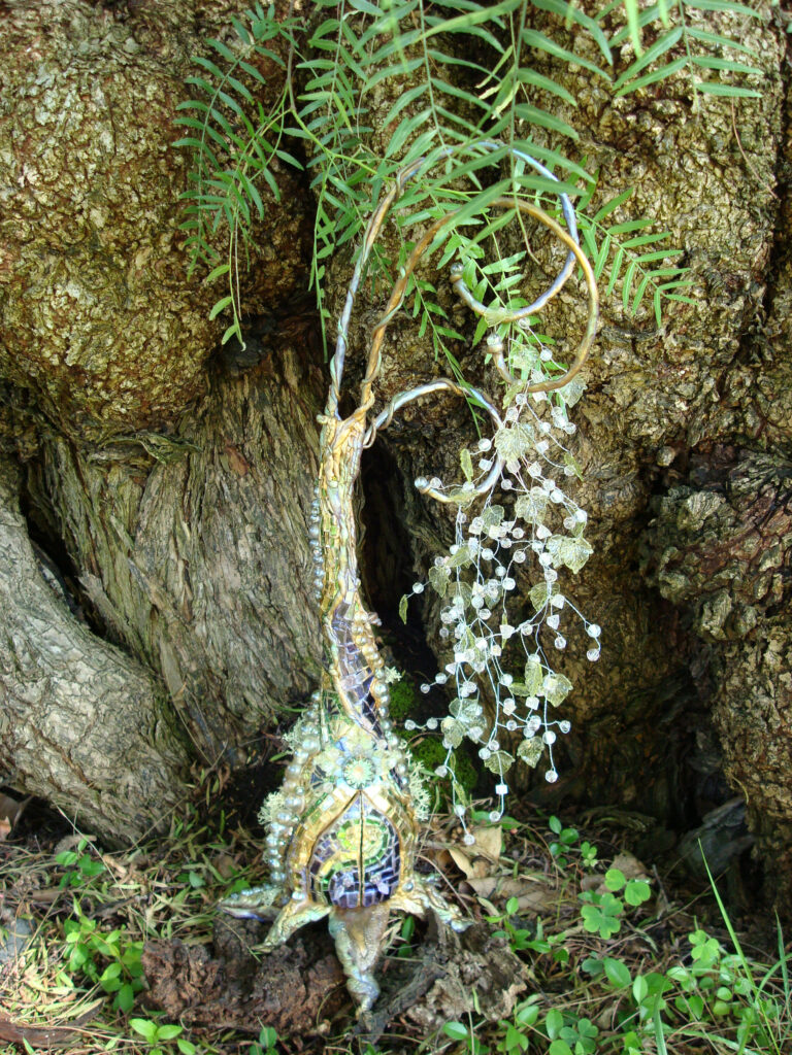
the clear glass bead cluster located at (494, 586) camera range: 60cm
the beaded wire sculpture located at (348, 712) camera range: 61cm
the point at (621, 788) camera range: 73cm
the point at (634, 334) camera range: 59cm
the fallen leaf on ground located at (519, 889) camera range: 68cm
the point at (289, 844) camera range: 62cm
